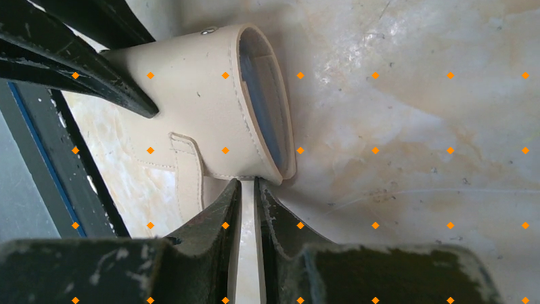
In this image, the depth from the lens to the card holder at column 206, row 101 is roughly 12.0 centimetres.
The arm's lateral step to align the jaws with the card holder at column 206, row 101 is 1.7 centimetres to the left.
